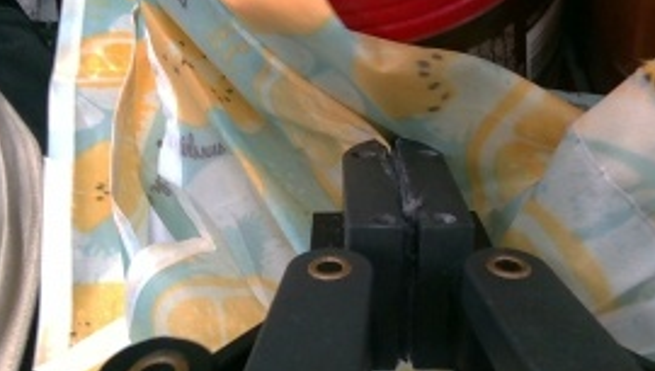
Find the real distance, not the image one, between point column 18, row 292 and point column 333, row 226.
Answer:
I get 16.7 centimetres.
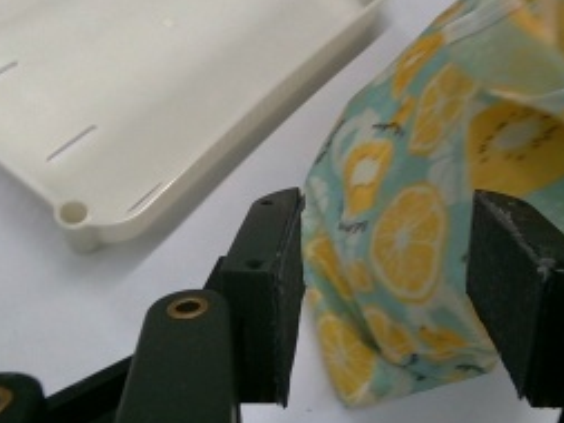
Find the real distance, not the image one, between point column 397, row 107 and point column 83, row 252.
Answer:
I get 18.5 centimetres.
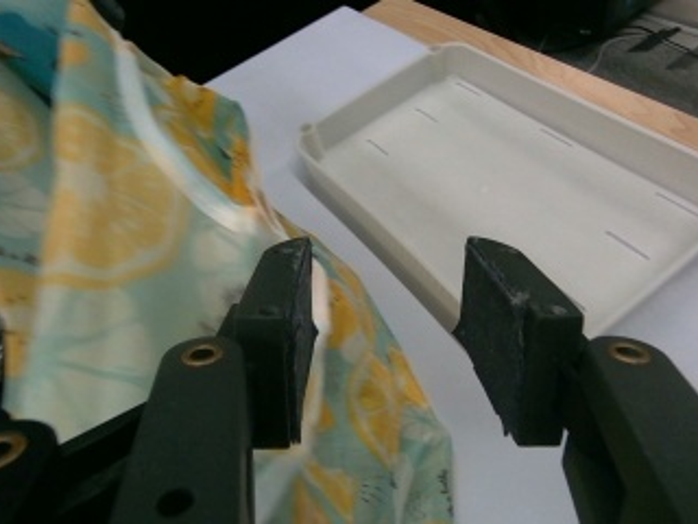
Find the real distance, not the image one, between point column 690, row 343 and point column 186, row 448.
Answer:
I get 33.7 centimetres.
